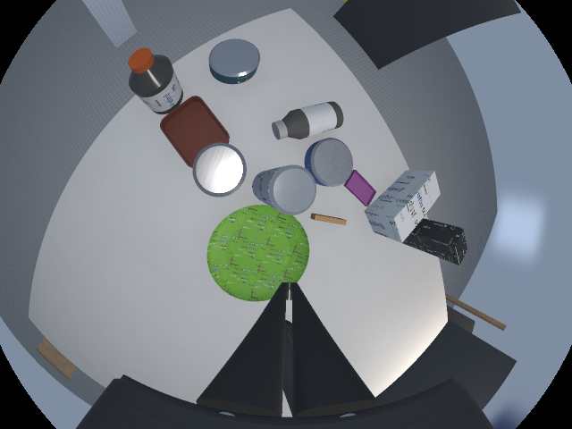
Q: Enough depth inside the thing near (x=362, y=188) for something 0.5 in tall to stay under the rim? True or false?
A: False
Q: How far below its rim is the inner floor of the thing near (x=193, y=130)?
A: 0.7 in
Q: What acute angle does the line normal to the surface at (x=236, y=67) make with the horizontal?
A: 90 degrees
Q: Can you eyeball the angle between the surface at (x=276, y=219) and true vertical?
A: 67 degrees
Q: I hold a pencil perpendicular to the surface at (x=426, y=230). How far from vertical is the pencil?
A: 90 degrees
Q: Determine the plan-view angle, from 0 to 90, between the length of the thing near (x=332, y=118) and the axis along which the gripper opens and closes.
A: 22 degrees
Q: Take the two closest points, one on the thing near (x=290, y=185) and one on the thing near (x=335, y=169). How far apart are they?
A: 1.8 in
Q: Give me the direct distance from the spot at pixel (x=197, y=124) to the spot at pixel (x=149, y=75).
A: 4.9 in
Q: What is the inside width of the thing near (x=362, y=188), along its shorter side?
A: 1.4 in
